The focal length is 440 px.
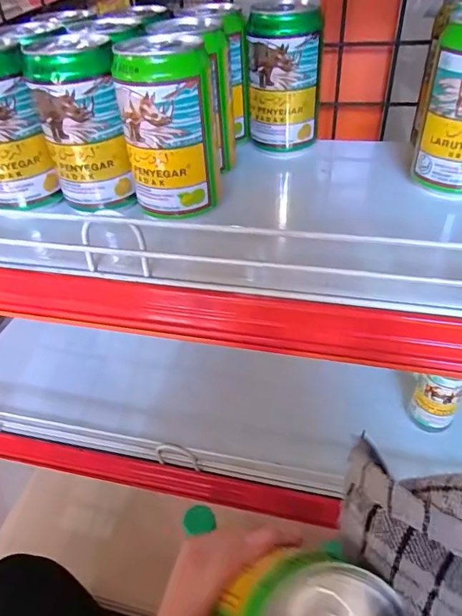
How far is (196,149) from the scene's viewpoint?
0.976 feet

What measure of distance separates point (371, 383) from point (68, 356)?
0.384 metres

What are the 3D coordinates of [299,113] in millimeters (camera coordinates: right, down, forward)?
(60, -171, 385)

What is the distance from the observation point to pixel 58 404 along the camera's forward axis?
53.5cm

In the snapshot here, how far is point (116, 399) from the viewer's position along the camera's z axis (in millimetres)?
534

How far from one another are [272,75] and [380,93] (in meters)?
0.140

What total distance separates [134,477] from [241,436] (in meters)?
0.141

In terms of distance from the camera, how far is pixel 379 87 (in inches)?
17.13

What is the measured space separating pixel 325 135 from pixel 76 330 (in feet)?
1.340

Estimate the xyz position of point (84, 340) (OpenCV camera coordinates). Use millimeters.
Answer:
(-200, 44, 596)

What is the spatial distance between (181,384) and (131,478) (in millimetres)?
119

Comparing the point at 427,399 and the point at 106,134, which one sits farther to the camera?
the point at 427,399

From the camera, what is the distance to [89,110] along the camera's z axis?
0.962 feet

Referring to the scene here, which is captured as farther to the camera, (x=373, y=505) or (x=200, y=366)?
(x=200, y=366)

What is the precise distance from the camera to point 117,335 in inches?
23.74

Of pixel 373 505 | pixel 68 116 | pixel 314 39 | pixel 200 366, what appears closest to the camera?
pixel 373 505

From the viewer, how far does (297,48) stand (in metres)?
0.348

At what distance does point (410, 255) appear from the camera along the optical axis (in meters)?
0.275

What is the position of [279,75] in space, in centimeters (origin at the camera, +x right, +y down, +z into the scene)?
(4.0, -19.2, 36.1)

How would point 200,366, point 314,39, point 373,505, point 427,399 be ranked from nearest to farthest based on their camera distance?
point 373,505, point 314,39, point 427,399, point 200,366

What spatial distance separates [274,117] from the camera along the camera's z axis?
0.386 meters

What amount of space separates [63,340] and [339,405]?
0.372 metres

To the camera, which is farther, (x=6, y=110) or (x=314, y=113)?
(x=314, y=113)
